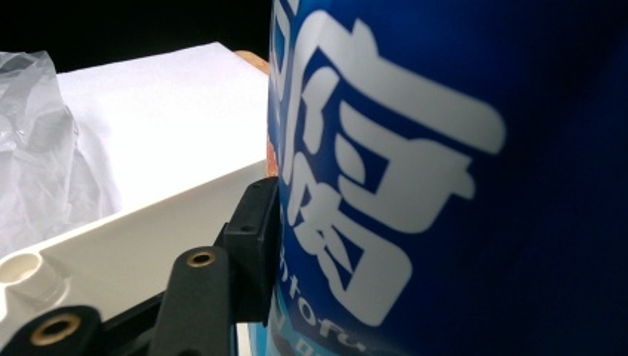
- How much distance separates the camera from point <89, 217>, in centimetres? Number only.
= 26.0
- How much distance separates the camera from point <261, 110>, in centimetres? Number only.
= 41.8
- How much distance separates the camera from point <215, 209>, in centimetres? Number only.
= 21.2
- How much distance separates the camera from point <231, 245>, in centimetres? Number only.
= 7.9
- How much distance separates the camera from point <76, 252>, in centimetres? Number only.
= 16.4
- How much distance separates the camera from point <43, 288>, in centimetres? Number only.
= 15.0
